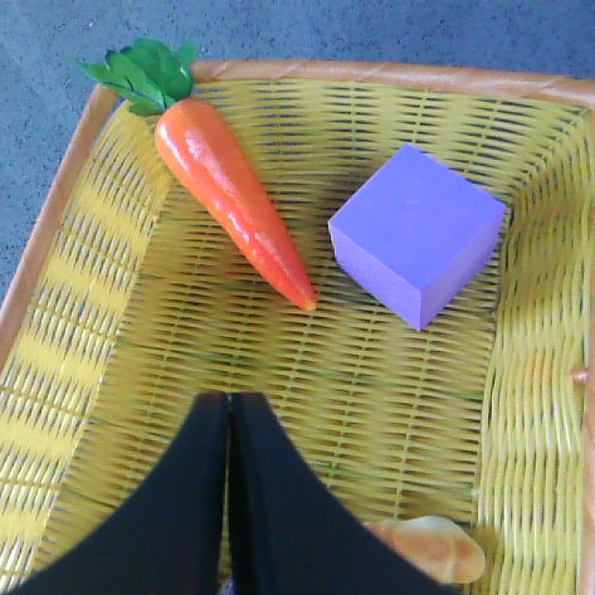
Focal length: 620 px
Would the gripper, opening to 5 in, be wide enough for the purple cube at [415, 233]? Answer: yes
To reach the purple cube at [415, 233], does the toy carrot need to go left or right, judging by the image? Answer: right
